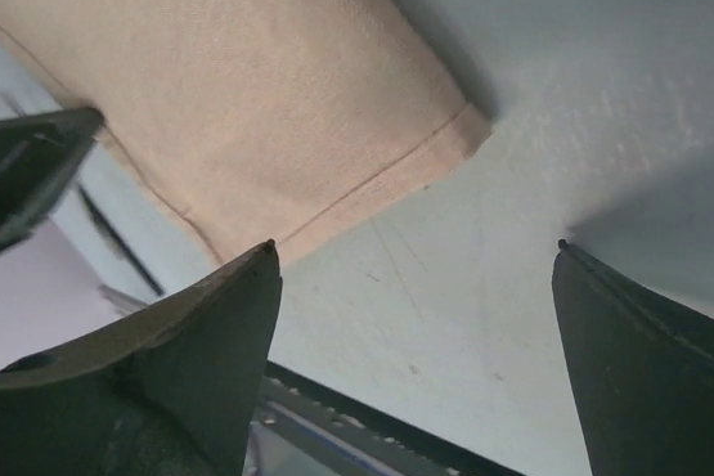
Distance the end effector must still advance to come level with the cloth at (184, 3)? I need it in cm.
8.7 centimetres.
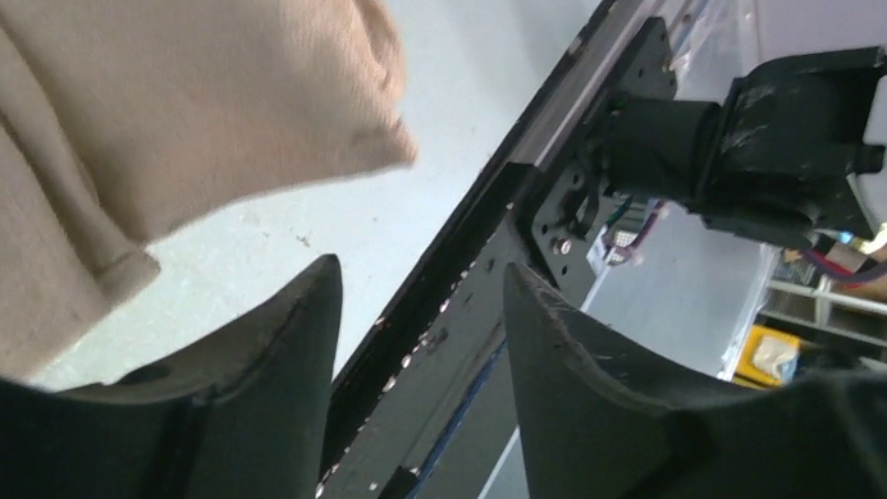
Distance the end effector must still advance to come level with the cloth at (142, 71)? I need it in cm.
5.0 centimetres.
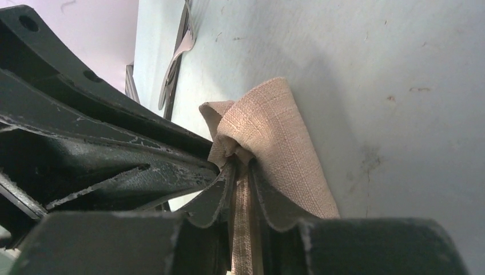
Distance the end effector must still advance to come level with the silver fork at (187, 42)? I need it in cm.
14.9 centimetres.
